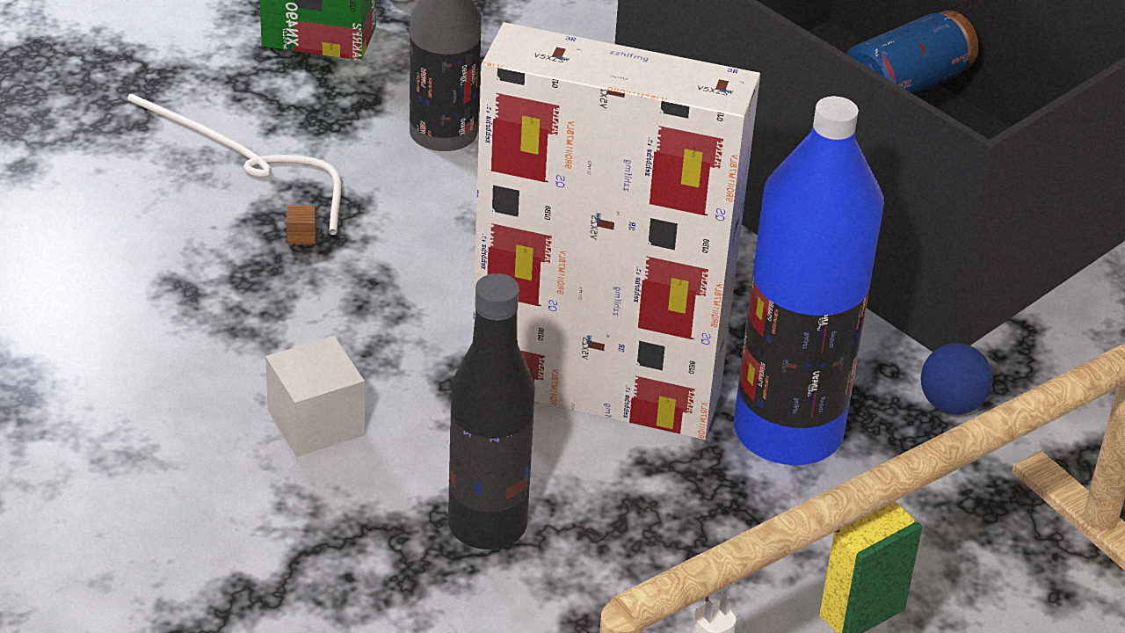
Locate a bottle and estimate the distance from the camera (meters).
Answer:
(809, 294), 1.780 meters

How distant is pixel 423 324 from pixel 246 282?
0.156m

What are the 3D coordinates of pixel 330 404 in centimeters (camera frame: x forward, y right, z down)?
(185.6, -17.7, 6.7)

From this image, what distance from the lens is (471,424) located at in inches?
68.16

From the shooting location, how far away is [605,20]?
92.27 inches

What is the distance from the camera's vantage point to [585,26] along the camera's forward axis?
7.658 feet

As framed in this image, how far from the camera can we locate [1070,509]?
185.5 centimetres

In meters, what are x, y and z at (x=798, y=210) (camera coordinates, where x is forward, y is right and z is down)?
(1.744, 0.169, -0.076)

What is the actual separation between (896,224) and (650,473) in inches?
11.60

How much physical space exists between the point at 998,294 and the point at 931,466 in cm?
40.5

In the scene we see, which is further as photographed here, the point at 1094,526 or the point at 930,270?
the point at 930,270

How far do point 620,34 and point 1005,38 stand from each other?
356 millimetres

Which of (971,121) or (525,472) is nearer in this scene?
(525,472)

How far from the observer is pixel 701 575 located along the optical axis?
1540 millimetres

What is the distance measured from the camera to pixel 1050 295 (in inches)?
81.28

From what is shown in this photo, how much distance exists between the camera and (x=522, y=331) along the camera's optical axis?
1.889 meters

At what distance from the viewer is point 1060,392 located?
5.529 feet
